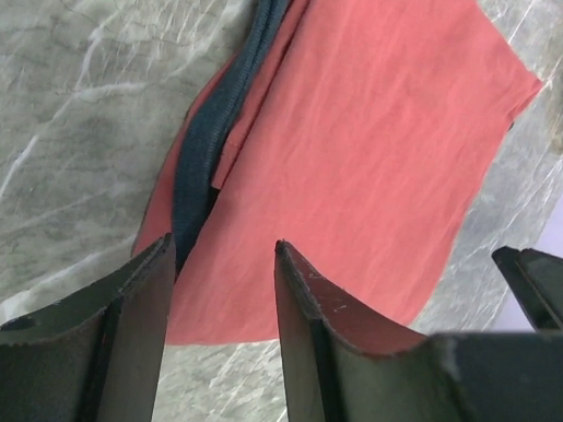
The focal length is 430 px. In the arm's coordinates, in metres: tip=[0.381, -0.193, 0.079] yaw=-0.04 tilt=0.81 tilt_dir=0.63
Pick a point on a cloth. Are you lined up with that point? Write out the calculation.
Cloth: at (389, 91)
Going straight down, the gripper lands at: (139, 191)
Gap right in the picture ~ 0.139 m
Gap up in the picture ~ 0.035 m
Picture right, in the arm's axes = (cos(yaw), sin(yaw)) = (cos(-0.04), sin(-0.04)) = (0.999, -0.040)
Picture up, in the arm's axes = (-sin(yaw), cos(yaw)) = (0.040, 0.999)
Move = gap right * picture right + gap up * picture up = 0.139 * (0.999, -0.040) + 0.035 * (0.040, 0.999) = (0.140, 0.029) m
New position = tip + move = (0.381, -0.193) + (0.140, 0.029) = (0.521, -0.164) m
Distance to move = sqrt(0.140**2 + 0.029**2) = 0.143 m
Lined up (within 0.02 m)? 0.143 >= 0.02, so no
